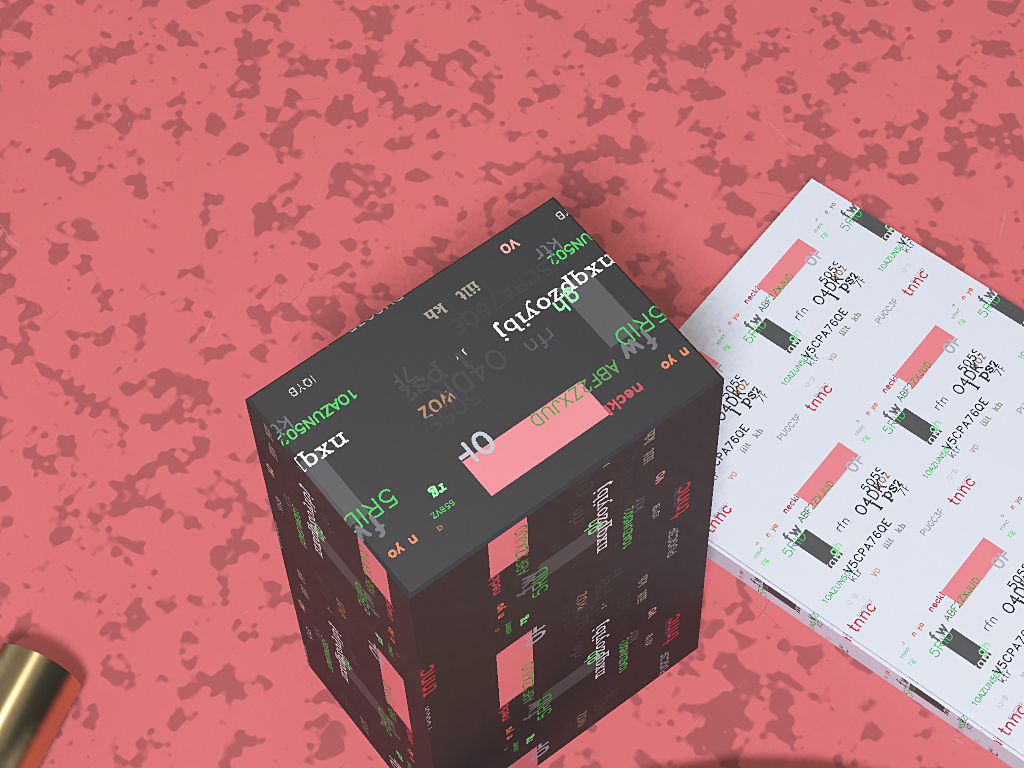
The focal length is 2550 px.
Question: How far from the camera would you say the box seen at (495,500) is?
Answer: 58.5 cm

Question: Depth to the spot at (706,540), please.
Answer: 67.5 cm

Question: Give me the range from the camera to the spot at (807,416).
Answer: 76.4 cm

Question: The spot at (608,541) to the box seen at (495,500), how far?
Answer: 5.3 cm

Question: So how far is the spot at (350,711) from the spot at (771,552)?
Answer: 13.1 cm

Question: The spot at (350,711) and the spot at (608,541): which one is nearer to the camera?
Answer: the spot at (608,541)

Question: camera to the spot at (792,559) distance pls
Answer: 74.1 cm

